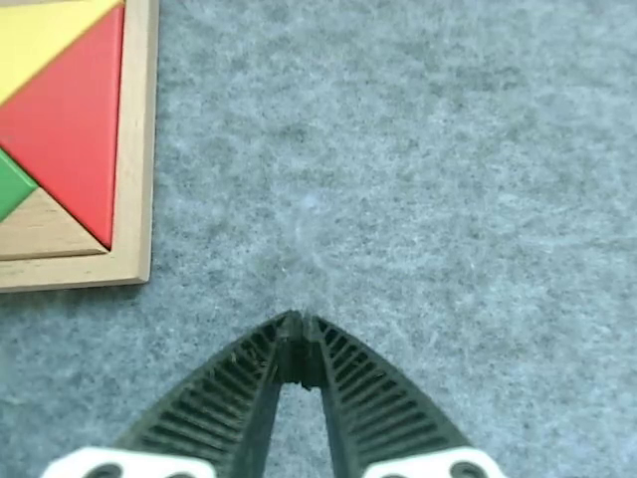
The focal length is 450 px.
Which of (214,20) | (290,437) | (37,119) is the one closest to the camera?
(290,437)

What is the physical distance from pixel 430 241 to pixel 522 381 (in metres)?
0.052

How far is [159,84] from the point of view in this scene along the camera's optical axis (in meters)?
0.172

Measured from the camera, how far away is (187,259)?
0.503 ft

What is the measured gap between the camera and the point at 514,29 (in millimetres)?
174

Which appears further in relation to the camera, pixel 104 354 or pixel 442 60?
pixel 442 60

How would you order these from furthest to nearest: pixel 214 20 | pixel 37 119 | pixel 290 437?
pixel 214 20 > pixel 37 119 > pixel 290 437

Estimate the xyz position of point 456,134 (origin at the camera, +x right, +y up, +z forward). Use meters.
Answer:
(0.046, 0.038, 0.163)

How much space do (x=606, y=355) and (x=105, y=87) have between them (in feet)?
0.630

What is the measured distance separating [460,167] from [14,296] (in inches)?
6.27

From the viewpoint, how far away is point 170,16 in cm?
18.0

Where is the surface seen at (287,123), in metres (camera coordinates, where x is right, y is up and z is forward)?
(-0.016, 0.043, 0.166)

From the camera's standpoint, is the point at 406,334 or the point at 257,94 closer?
the point at 406,334

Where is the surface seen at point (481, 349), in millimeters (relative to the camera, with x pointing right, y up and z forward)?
(48, -35, 144)

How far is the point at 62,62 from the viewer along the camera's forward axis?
16.4 centimetres

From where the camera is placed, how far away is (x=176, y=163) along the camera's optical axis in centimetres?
16.3

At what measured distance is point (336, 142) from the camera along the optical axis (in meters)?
0.163

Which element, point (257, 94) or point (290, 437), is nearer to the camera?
point (290, 437)

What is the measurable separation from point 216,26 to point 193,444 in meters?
0.157

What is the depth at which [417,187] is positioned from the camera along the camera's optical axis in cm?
15.8

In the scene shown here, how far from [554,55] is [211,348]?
6.45 inches

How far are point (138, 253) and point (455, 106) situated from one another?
122 millimetres

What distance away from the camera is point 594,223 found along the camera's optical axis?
153mm
